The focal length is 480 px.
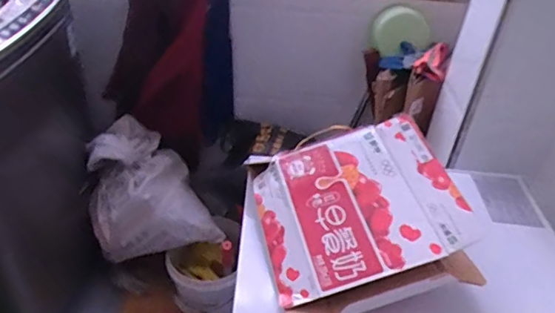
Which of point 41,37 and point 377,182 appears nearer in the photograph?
point 377,182

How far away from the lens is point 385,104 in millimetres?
1216

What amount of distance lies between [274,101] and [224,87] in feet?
0.579

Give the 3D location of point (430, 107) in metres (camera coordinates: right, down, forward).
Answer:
(0.376, -0.121, 1.178)

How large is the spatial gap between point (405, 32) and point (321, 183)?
0.757 metres

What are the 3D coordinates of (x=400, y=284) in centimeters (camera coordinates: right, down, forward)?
(15.9, 16.5, 61.9)

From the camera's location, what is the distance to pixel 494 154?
1.003 metres

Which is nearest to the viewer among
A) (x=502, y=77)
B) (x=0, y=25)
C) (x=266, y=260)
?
(x=266, y=260)

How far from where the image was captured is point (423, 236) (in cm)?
66.9

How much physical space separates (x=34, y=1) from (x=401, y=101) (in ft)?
3.587

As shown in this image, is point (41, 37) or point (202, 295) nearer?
point (41, 37)

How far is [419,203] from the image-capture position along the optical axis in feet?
2.309

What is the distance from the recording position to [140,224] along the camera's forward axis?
4.601ft

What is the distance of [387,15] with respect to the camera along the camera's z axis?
4.418 ft

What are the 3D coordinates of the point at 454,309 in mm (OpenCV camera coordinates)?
(233, 201, 631)

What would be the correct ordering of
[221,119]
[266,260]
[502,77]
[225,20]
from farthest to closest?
1. [221,119]
2. [225,20]
3. [502,77]
4. [266,260]

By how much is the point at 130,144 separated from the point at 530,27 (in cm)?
119.4

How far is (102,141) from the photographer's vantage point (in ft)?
4.937

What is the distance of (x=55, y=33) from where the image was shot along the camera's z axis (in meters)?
1.333

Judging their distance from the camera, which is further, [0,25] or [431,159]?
[0,25]

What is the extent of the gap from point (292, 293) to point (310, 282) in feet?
0.095

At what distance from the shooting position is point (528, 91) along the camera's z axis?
3.054 ft

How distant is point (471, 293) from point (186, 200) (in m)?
0.973
